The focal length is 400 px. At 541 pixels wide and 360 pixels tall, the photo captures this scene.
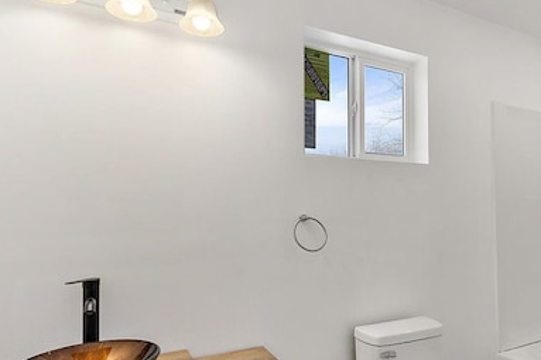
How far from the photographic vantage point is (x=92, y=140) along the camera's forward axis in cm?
161

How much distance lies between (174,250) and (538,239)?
231 cm

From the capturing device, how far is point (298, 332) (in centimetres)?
179

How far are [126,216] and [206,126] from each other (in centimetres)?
47

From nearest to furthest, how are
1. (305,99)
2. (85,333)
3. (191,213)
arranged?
(85,333) → (191,213) → (305,99)

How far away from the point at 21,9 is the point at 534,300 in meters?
2.99

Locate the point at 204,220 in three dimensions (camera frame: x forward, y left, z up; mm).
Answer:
(1702, 257, -175)

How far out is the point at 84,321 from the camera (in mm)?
1430

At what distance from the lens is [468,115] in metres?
2.30

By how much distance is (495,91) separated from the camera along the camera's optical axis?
2.41 meters

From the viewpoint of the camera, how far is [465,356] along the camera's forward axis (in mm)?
2129

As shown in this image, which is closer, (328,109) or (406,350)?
(406,350)

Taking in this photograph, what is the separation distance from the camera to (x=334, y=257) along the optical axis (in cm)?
189

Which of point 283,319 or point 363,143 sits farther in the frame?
point 363,143

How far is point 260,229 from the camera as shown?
1779mm

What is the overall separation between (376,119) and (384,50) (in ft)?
1.20

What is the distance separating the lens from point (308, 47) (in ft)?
7.04

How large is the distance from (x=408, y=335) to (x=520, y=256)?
1.16 metres

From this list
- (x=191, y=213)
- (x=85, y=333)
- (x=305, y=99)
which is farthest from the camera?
(x=305, y=99)

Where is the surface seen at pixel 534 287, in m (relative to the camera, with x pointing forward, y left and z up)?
(2.36, -1.76, -0.71)

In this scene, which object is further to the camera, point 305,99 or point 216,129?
point 305,99

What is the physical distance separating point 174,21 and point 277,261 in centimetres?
105

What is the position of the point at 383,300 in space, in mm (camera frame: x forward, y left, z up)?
(1968, -591, -626)
